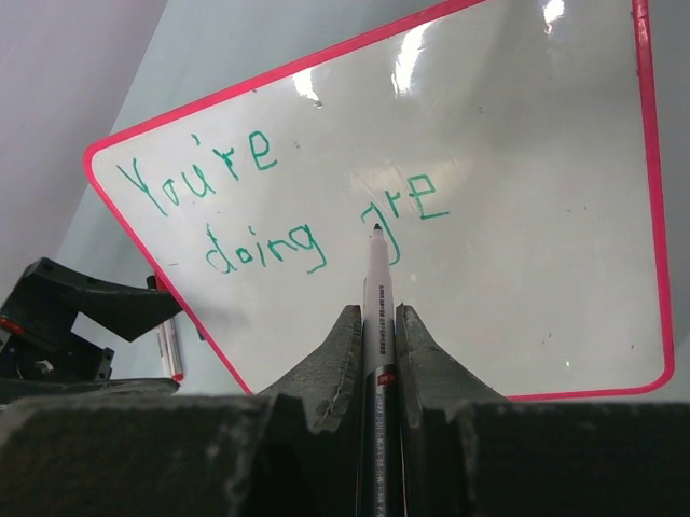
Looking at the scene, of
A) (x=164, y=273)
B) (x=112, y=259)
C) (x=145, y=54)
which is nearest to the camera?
(x=164, y=273)

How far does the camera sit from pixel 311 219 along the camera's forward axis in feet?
1.004

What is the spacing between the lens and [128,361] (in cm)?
59.6

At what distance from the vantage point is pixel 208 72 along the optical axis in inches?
25.09

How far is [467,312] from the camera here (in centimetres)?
31.5

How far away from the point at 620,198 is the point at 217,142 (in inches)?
9.33

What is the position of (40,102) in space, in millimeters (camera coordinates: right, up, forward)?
(-424, 218, 679)

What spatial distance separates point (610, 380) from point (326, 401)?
310 millimetres

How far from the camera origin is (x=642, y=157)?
226 millimetres

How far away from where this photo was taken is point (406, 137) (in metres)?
0.256

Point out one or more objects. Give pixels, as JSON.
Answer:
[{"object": "marker", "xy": [375, 280]}]

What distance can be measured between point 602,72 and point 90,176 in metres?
0.327

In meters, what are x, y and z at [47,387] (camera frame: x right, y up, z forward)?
(-0.201, -0.088, 0.329)

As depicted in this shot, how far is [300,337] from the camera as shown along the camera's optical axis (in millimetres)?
377

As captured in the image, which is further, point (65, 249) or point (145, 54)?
point (145, 54)

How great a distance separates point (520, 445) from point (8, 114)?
2.638 feet

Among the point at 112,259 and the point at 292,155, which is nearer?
the point at 292,155

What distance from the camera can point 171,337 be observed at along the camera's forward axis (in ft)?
1.850
